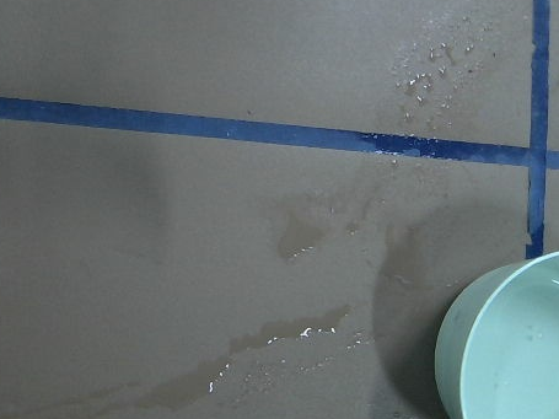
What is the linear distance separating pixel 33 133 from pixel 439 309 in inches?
8.55

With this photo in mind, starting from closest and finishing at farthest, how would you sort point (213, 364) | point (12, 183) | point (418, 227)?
1. point (12, 183)
2. point (213, 364)
3. point (418, 227)

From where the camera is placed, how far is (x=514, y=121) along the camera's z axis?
0.313 metres

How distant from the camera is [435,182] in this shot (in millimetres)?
301

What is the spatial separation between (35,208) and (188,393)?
0.112 metres

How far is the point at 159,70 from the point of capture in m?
0.267

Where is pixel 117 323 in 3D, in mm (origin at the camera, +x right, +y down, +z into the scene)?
(-75, 53, 262)

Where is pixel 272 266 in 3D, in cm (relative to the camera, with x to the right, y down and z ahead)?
(-0.4, 2.8, 28.0)

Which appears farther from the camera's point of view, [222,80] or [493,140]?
[493,140]

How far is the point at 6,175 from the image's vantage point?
0.821 feet

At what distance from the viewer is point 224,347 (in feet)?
0.901

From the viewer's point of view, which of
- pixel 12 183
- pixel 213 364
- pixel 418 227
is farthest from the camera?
pixel 418 227

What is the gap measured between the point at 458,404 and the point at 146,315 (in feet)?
0.476

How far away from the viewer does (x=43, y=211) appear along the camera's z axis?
25.4 cm

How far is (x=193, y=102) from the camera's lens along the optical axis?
0.889 feet

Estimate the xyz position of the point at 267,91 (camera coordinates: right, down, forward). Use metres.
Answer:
(-0.006, -0.058, 0.280)

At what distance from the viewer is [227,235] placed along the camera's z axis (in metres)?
0.275

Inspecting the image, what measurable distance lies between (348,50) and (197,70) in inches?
3.06

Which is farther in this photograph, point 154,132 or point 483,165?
point 483,165

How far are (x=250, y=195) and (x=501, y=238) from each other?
0.448ft

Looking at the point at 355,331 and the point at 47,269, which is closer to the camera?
the point at 47,269

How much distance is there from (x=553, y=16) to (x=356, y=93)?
12.2 cm

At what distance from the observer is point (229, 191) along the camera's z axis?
275 mm
